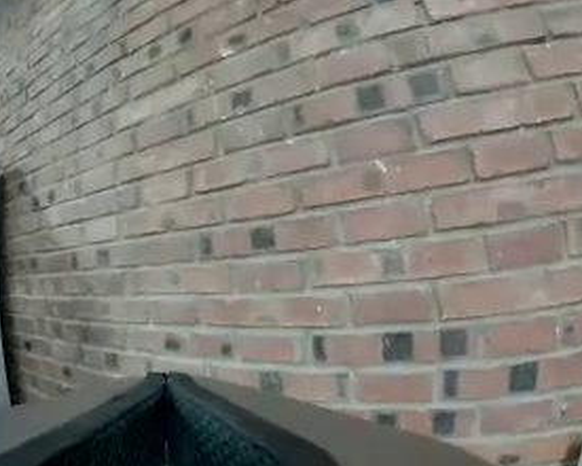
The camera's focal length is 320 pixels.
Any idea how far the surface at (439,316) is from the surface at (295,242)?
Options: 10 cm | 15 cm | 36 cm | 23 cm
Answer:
23 cm
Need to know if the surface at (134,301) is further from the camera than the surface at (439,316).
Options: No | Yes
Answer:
Yes
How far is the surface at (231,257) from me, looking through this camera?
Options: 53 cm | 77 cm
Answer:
53 cm
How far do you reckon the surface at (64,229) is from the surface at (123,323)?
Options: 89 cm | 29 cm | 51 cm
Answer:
29 cm
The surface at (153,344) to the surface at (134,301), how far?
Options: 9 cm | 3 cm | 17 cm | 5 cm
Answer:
9 cm
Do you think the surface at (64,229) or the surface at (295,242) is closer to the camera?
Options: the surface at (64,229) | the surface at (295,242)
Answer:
the surface at (295,242)
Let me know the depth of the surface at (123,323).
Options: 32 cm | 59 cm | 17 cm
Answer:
59 cm
